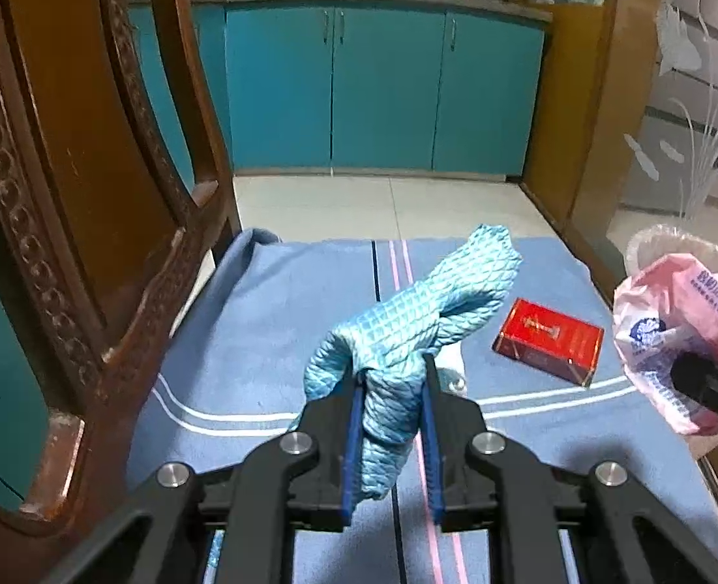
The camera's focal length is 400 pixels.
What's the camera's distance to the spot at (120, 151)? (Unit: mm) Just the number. 213
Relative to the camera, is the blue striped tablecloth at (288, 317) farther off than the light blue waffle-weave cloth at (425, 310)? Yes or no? Yes.
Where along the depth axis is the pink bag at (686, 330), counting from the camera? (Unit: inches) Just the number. 5.0
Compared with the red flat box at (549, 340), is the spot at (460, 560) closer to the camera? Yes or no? Yes.
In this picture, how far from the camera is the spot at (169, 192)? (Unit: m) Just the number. 0.270
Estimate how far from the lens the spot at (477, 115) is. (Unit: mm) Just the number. 1468
